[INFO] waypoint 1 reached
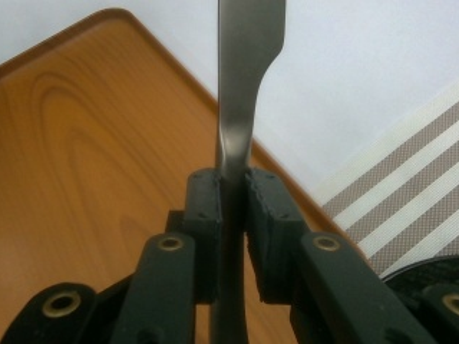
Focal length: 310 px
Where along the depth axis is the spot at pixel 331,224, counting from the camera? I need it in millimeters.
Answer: about 216 mm
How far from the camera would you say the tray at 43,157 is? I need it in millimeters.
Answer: about 264 mm
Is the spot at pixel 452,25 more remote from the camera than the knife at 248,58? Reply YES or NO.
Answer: YES
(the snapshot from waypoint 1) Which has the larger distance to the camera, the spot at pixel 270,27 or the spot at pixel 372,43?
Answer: the spot at pixel 372,43
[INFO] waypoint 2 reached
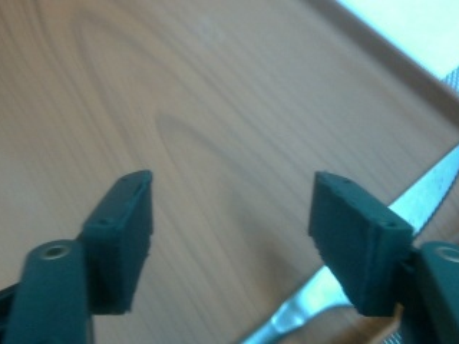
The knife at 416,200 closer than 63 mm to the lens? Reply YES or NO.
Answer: NO
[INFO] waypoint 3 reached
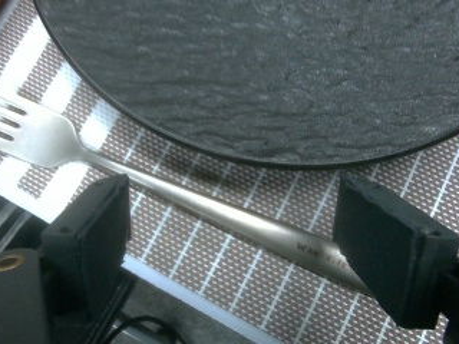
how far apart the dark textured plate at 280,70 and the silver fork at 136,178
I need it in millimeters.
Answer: about 69 mm
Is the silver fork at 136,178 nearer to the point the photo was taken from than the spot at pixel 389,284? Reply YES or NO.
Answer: NO
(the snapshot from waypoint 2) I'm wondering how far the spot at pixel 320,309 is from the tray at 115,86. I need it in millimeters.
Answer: about 165 mm
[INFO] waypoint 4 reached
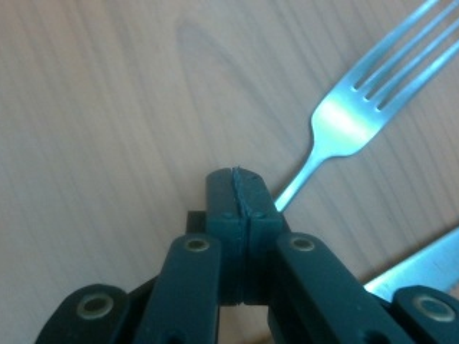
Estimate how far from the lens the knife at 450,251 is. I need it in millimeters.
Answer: about 124 mm
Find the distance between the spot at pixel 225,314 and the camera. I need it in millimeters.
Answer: about 115 mm
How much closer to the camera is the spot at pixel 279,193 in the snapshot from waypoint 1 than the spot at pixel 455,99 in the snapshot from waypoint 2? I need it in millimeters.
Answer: 76 mm
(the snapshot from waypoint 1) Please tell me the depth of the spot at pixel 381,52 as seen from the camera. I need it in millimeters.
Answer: about 296 mm
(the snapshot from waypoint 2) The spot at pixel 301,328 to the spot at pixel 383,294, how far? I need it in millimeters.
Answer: about 76 mm
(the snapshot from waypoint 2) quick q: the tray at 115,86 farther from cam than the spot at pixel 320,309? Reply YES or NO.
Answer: YES
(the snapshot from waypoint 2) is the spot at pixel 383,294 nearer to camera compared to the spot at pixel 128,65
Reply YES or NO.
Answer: YES
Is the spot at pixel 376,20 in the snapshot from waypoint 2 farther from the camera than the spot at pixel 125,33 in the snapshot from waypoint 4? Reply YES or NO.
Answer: YES
